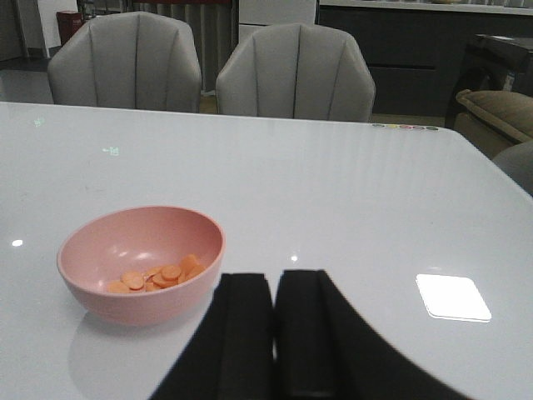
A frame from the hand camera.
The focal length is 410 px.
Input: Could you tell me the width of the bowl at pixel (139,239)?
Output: around 12.3cm
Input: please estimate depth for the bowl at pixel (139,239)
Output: around 40.8cm
